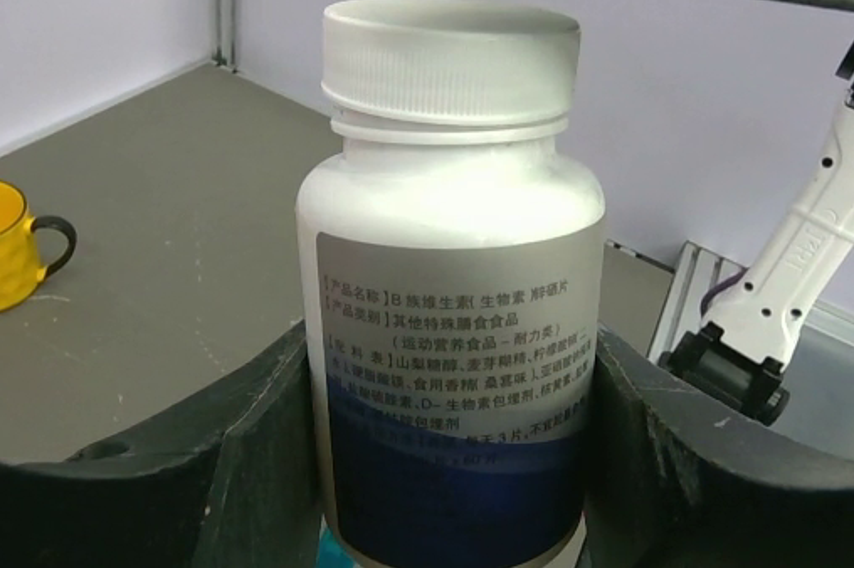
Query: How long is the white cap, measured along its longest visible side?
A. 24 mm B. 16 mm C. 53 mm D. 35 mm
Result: D
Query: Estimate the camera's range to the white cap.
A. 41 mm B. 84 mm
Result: B
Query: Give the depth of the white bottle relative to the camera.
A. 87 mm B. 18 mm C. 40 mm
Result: A
